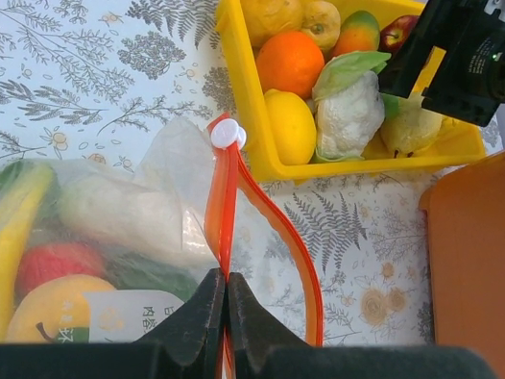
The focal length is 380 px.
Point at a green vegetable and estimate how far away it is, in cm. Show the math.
Position in the image: (345, 69)
Opposite edges: (342, 55), (355, 82)
Span in the image = √((355 − 342)² + (82 − 55)²) = 30 px
Actual span ≈ 3.1 cm
Distance = focal length × actual span / span in the image = 380 × 3.1 / 30 = 39.3 cm
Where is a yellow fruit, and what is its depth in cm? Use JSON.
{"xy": [291, 119], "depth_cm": 38.5}
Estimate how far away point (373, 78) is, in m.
0.396
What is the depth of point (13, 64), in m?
0.340
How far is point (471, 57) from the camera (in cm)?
33.2
